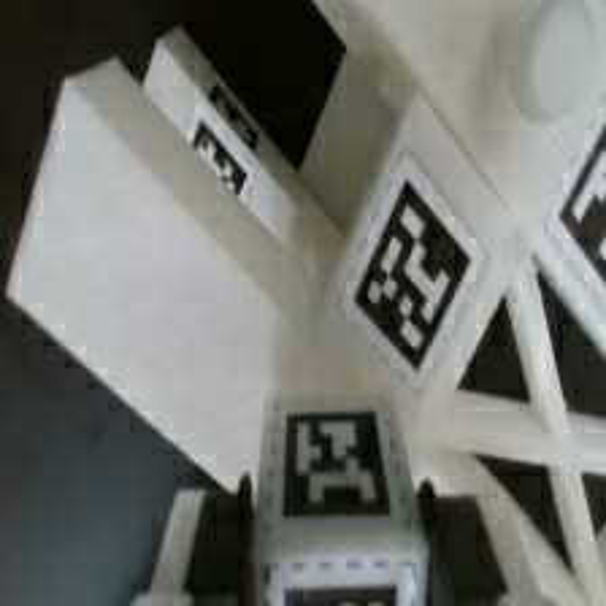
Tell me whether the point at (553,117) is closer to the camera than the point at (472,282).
Yes

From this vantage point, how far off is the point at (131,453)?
Around 21.6 cm

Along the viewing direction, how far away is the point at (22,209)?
Around 18.9 cm

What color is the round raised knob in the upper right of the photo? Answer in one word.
White

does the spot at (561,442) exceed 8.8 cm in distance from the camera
Yes

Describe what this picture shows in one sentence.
A close-up view of white parts carrying black-and-white square marker tags, including a large flat panel on the left, a tagged block at the bottom center and an open framework of crossing bars on the right, against a dark background.

